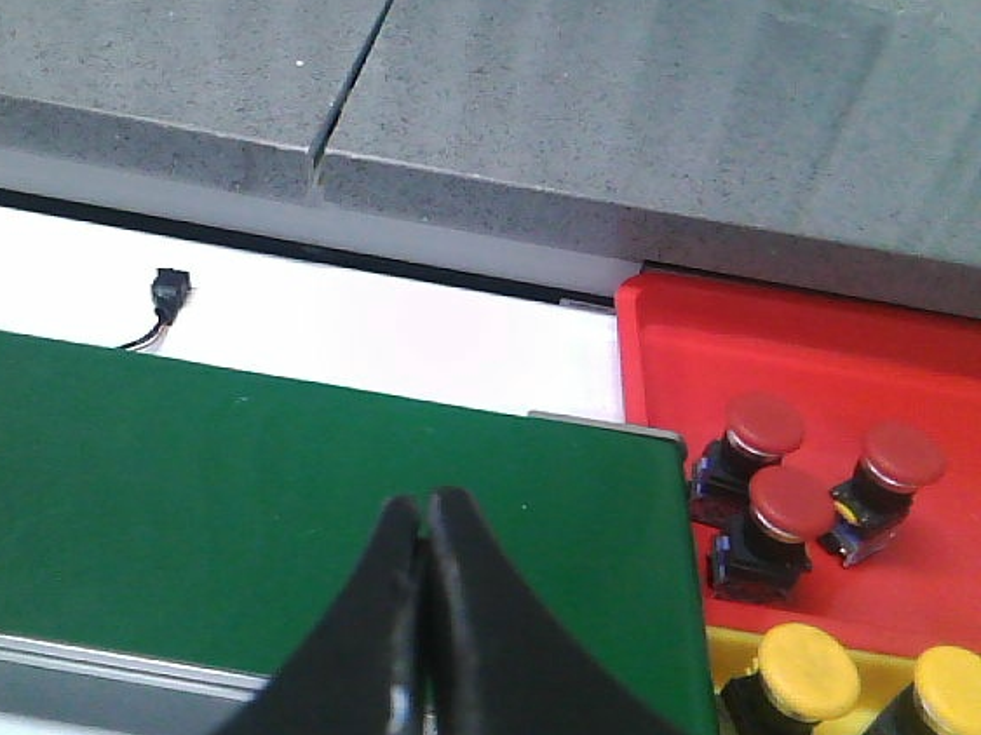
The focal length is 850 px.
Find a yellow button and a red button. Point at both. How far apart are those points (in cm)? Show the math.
Yellow button: at (809, 673), depth: about 32.0 cm
Red button: at (765, 424), depth: about 41.1 cm
Difference across the image: about 8.5 cm
Depth difference = 41.1 - 32.0 = 9.1 cm
Distance = sqrt(difference across the image^2 + depth difference^2) = sqrt(8.5^2 + 9.1^2) = 12.5 cm
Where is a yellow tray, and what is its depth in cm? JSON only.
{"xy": [886, 673], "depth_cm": 37.5}
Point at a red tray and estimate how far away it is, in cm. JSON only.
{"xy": [704, 342], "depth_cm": 55.7}
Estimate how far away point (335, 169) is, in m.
0.522
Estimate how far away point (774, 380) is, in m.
0.541
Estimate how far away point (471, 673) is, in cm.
7.3
